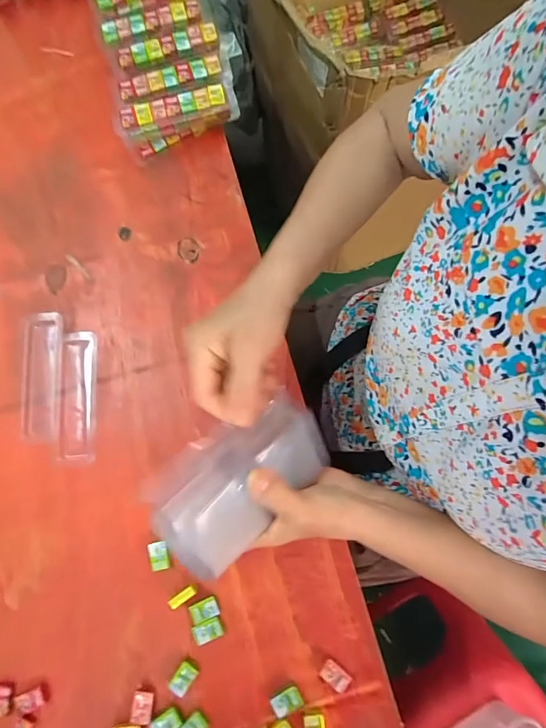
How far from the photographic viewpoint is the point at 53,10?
0.490 metres

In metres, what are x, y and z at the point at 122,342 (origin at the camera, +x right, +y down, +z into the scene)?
(-0.163, -0.024, 0.416)

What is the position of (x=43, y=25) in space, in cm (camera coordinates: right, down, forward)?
(-29.2, -43.2, 49.1)

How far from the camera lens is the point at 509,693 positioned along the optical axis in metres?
0.589

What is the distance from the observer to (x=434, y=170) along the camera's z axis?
306mm

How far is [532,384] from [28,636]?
470 millimetres

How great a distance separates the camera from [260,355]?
26.5 cm

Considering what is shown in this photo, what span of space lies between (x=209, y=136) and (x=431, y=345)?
1.186 feet

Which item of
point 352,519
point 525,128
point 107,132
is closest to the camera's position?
point 525,128

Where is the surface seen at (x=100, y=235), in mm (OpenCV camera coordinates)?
(-198, -147, 442)

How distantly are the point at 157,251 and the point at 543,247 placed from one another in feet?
1.205

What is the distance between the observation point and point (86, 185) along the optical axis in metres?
0.449

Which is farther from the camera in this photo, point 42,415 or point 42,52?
point 42,52

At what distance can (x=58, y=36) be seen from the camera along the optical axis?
19.25 inches

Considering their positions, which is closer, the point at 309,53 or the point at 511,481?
the point at 511,481

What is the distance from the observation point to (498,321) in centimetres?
24.1

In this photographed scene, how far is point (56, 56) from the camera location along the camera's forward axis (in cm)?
48.8

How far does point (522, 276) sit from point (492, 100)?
108 millimetres

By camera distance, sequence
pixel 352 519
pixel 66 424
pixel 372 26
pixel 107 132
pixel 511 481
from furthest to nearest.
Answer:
pixel 372 26 → pixel 107 132 → pixel 66 424 → pixel 352 519 → pixel 511 481

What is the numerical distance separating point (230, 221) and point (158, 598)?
0.396m

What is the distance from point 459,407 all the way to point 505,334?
0.063 m

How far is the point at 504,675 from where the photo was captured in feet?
1.945

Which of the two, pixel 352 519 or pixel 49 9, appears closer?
pixel 352 519
